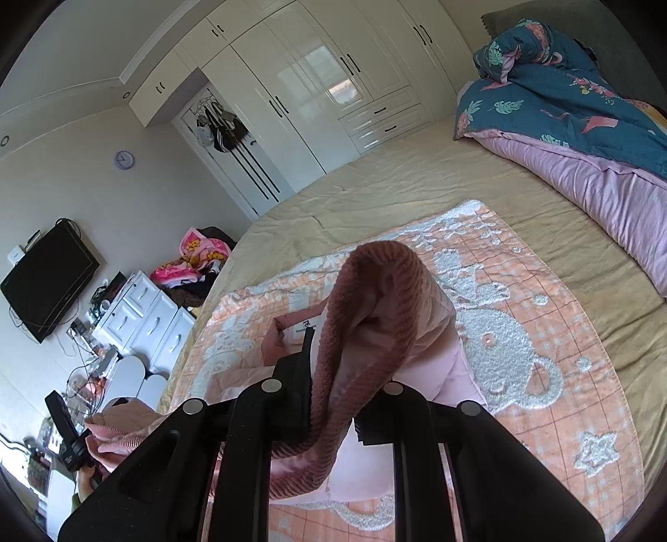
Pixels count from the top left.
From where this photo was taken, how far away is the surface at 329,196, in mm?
The depth is 1233 millimeters.
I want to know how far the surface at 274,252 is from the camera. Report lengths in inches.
Roughly 41.9 inches.
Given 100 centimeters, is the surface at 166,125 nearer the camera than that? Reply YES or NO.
NO
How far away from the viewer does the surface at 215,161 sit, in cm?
It's 294.1 centimeters away.
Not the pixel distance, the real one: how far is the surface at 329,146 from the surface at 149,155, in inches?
Straight line: 80.3 inches.
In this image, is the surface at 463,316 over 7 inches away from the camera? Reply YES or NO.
YES
